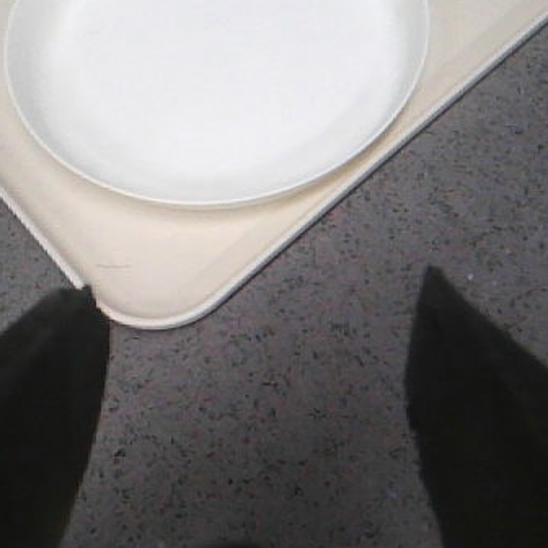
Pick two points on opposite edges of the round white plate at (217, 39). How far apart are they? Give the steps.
Real size ≈ 18.1 cm
Edge pixels: (7, 42), (426, 42)
Apparent size = 426 − 7 = 419 px
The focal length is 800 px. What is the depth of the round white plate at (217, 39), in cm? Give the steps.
Distance from the camera = focal length × real size ÷ apparent size = 800 × 18.1 ÷ 419 = 34.6 cm
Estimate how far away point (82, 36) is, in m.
0.371
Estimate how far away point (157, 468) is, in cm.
27.2
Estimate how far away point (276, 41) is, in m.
0.360
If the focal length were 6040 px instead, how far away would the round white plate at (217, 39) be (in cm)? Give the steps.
Distance from the camera = focal length × real size ÷ apparent size = 6040 × 18.1 ÷ 419 = 260.9 cm
